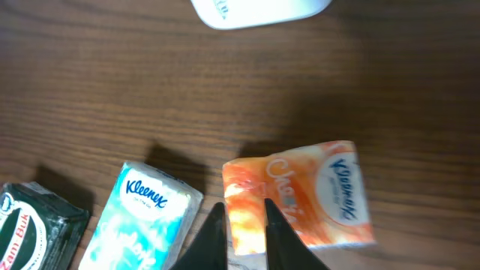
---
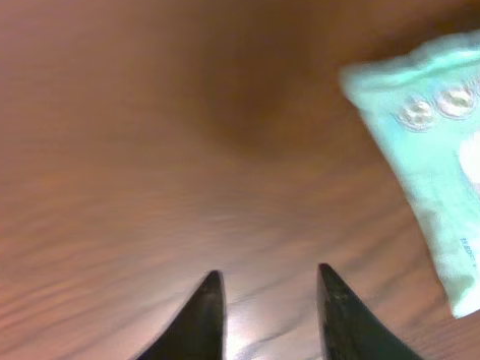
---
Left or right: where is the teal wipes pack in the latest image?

right

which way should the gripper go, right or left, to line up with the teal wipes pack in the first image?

left

